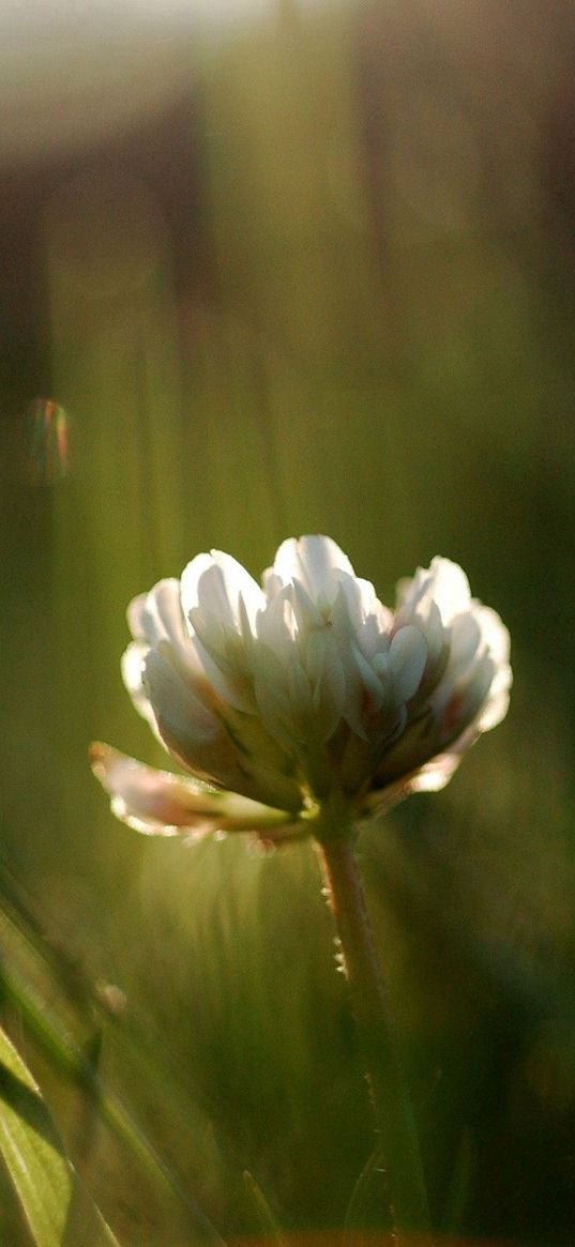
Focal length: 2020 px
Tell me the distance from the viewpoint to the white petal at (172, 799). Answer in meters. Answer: approximately 0.10 meters
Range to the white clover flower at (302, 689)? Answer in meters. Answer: approximately 0.09 meters
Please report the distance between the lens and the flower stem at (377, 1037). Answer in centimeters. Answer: approximately 9 centimeters
